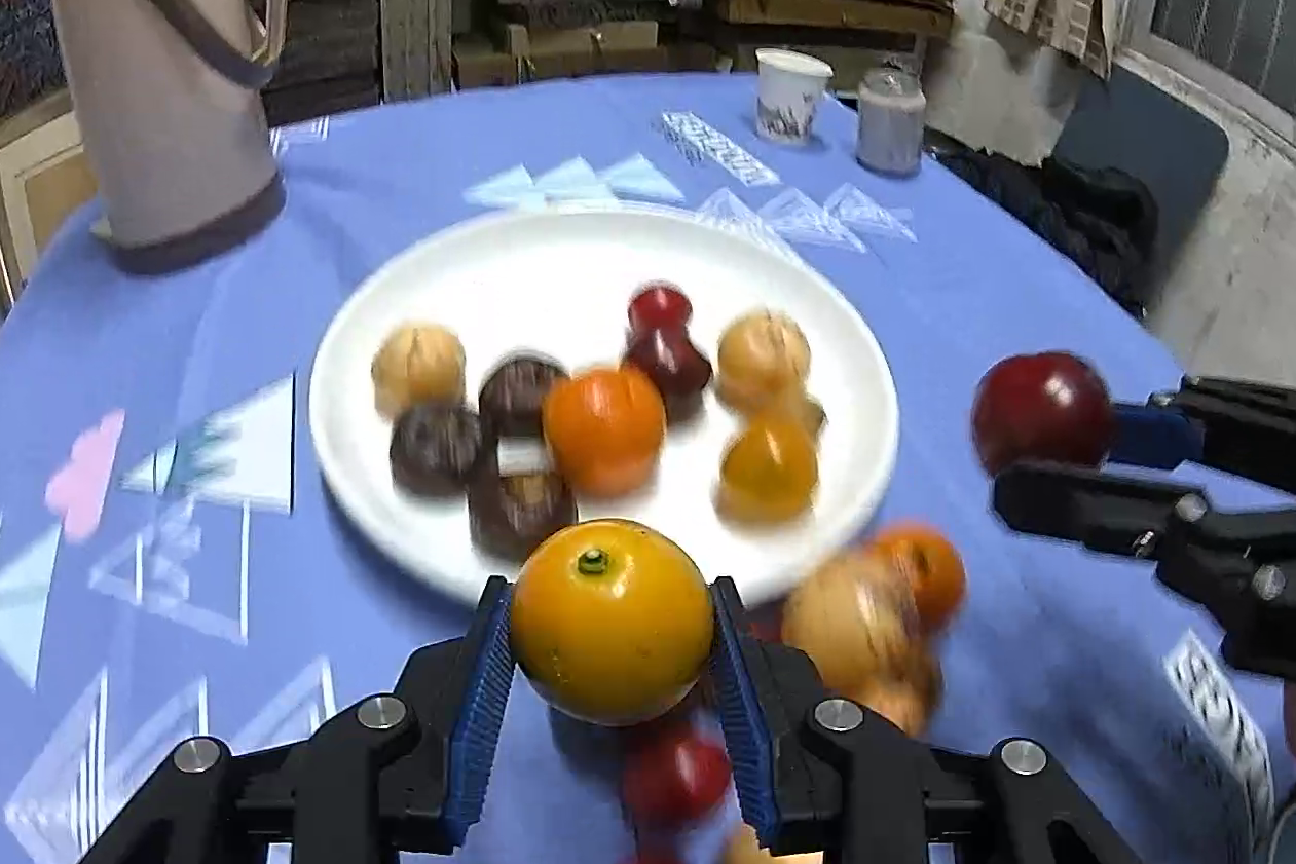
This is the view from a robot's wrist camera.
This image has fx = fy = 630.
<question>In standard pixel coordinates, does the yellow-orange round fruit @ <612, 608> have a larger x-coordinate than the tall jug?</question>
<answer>yes</answer>
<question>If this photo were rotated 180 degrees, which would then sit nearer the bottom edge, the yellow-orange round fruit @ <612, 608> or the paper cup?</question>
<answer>the paper cup</answer>
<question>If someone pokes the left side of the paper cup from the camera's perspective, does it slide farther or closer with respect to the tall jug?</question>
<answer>farther</answer>
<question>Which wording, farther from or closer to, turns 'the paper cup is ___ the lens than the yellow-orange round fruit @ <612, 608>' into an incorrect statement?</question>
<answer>closer to</answer>
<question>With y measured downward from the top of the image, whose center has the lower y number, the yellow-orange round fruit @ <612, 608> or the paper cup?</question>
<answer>the paper cup</answer>
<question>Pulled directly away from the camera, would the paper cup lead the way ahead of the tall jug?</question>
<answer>yes</answer>
